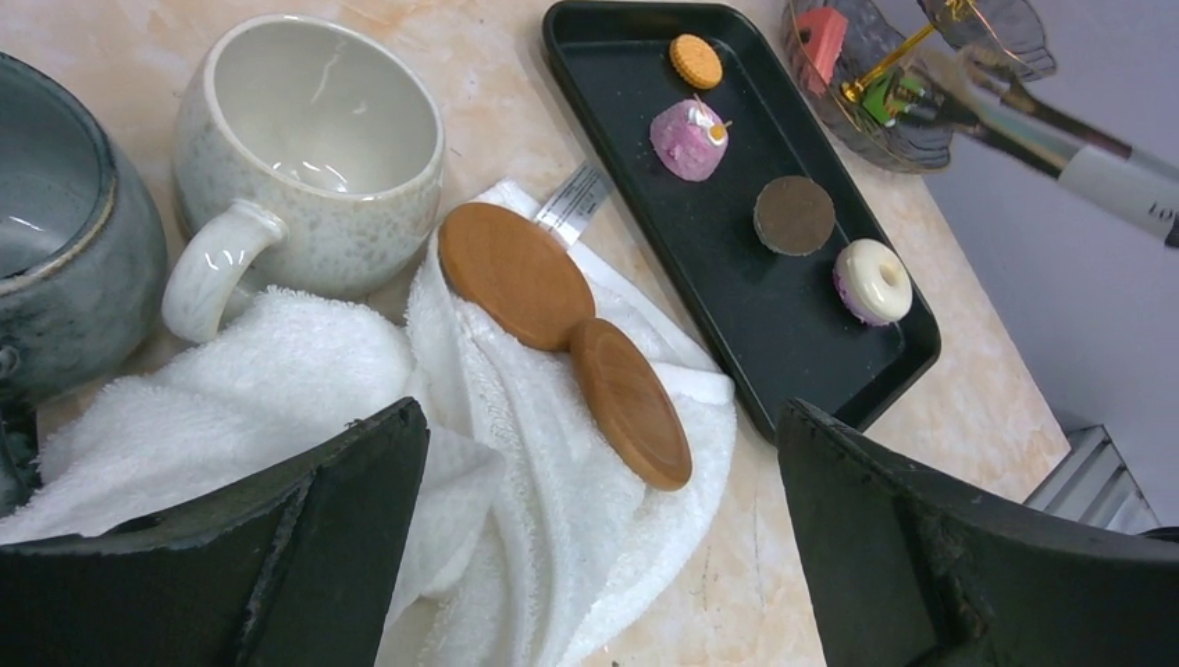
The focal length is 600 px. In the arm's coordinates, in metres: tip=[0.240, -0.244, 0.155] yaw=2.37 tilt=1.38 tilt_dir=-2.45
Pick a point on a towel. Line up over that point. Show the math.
Towel: at (529, 473)
Spot straight below the gripper: (510, 466)
Gap right in the picture ≈ 0.008 m
Gap up in the picture ≈ -0.001 m
Picture right, in the arm's axes = (cos(yaw), sin(yaw)) = (cos(2.37), sin(2.37)) = (-0.717, 0.697)
Picture up, in the arm's axes = (-sin(yaw), cos(yaw)) = (-0.697, -0.717)
Move = gap right × picture right + gap up × picture up = 0.008 × (-0.717, 0.697) + (-0.001) × (-0.697, -0.717) = (-0.005, 0.006) m
Target = tip + move = (0.240, -0.244) + (-0.005, 0.006) = (0.235, -0.238) m
Length of the move = √((-0.005)² + 0.006²) = 0.008 m
Lined up to begin with (within 0.02 m)? 0.008 < 0.02, so yes
